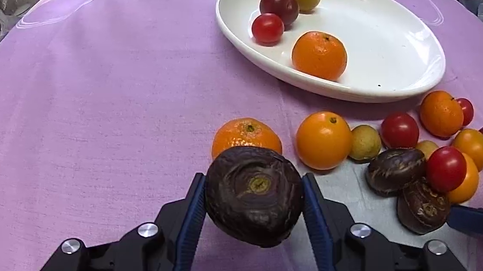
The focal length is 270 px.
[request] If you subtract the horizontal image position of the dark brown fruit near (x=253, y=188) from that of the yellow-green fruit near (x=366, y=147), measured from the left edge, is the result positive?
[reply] yes
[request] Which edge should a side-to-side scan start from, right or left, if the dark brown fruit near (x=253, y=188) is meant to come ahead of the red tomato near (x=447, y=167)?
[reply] left
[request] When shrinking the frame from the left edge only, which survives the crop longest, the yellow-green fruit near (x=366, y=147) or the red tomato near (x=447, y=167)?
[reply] the red tomato
